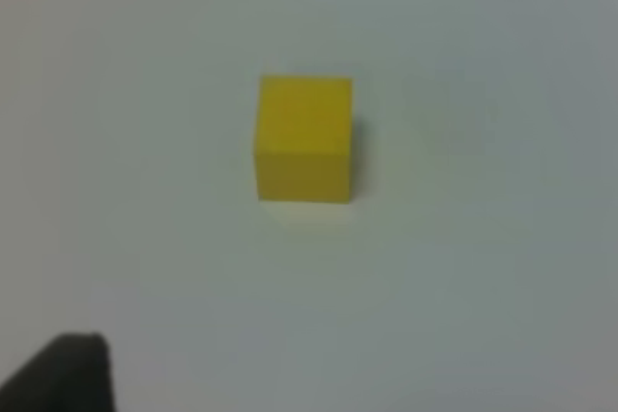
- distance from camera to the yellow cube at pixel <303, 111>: 15.4 in
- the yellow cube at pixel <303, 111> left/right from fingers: left: 0.4 in
